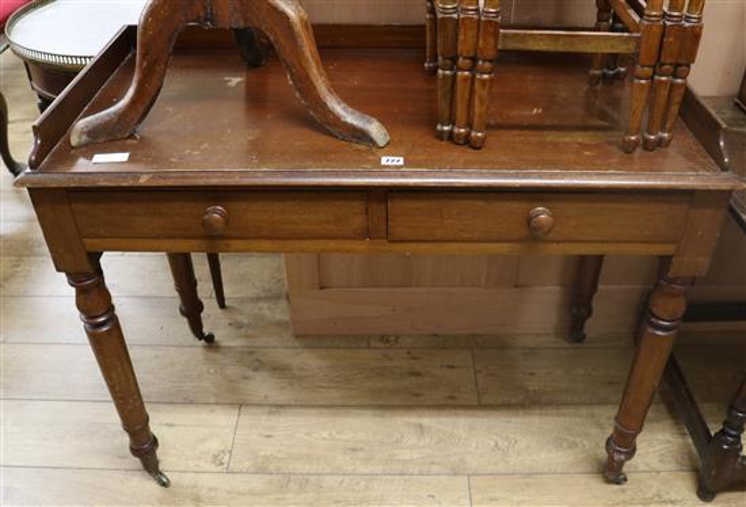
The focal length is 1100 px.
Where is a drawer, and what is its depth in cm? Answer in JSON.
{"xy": [537, 216], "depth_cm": 163.8}
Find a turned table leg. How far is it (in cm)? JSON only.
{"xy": [117, 366], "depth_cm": 185.2}
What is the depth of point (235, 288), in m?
2.51
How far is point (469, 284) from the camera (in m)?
2.28
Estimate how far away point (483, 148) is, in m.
1.66
